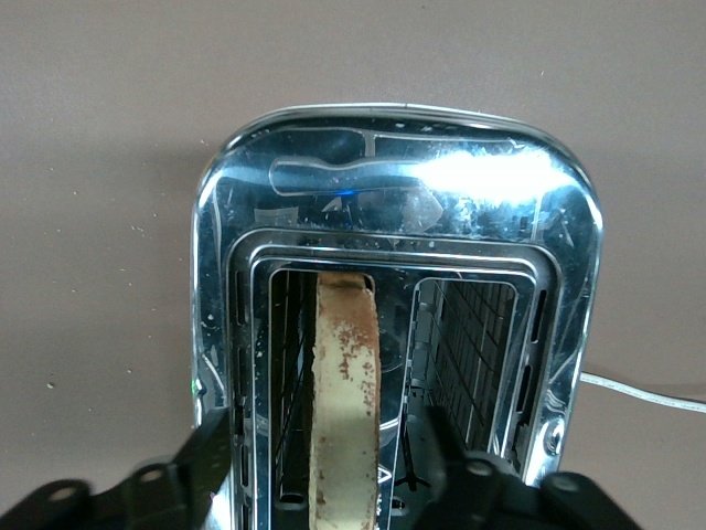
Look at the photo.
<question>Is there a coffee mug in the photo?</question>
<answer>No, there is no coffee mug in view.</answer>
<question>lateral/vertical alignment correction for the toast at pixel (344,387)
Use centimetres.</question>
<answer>0.7cm right and 3.0cm up, then it's aligned.</answer>
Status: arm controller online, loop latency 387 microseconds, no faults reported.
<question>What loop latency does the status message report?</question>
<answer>387 microseconds</answer>
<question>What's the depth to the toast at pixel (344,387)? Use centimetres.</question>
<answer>Roughly 12.3cm from the viewpoint.</answer>
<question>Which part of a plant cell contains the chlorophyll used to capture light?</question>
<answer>Chlorophyll is found in the chloroplasts.</answer>
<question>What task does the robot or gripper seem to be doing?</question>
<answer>Putting bread into or taking it out of a toaster</answer>
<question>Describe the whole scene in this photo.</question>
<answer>A shiny metal toaster with two slots sits on a plain brownish-grey surface dotted with a few crumbs. A slice of bread stands in the left slot while the right slot is empty. Black gripper fingers reach in from the bottom of the view, and a pale cord runs off to the right.</answer>
